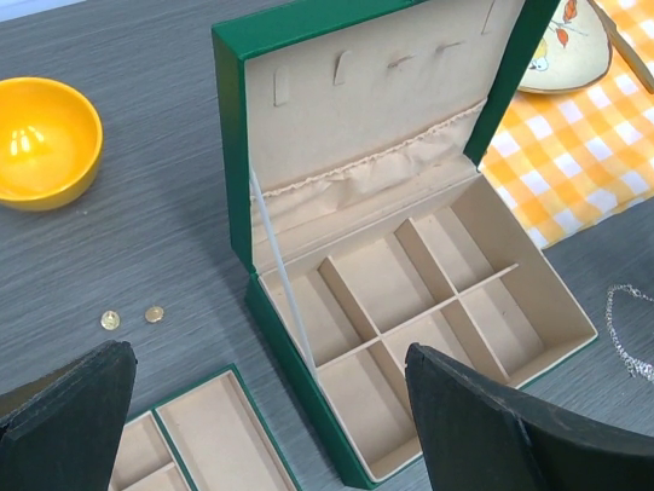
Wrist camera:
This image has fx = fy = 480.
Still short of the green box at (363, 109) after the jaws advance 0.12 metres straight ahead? Yep
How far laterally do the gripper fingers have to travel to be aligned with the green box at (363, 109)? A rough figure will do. Estimate: 0.06 metres right.
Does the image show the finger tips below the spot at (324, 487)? Nope.
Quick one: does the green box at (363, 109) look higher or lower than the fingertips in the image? The green box at (363, 109) is higher in the image.
